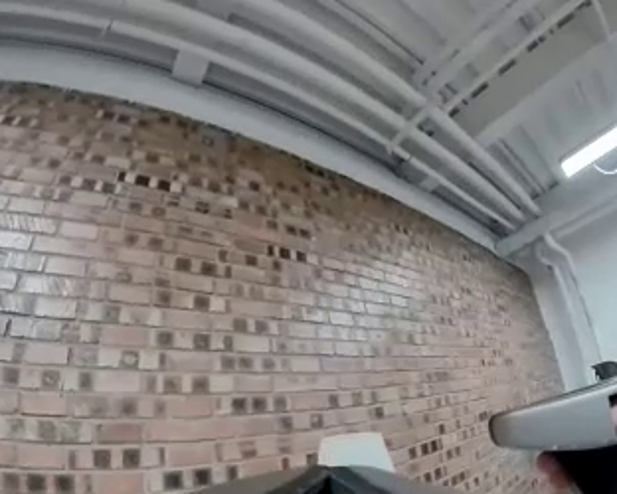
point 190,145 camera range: 114 centimetres
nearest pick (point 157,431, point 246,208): point 157,431
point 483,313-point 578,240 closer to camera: point 483,313
